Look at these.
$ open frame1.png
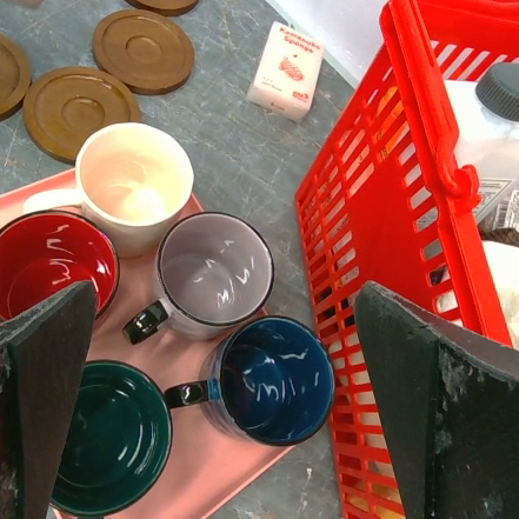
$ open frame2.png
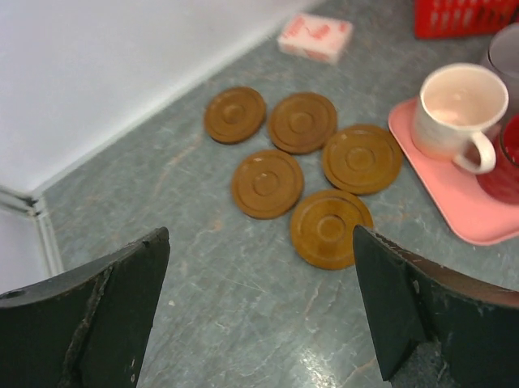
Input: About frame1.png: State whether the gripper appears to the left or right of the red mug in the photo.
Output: right
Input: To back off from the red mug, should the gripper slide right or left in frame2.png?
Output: left
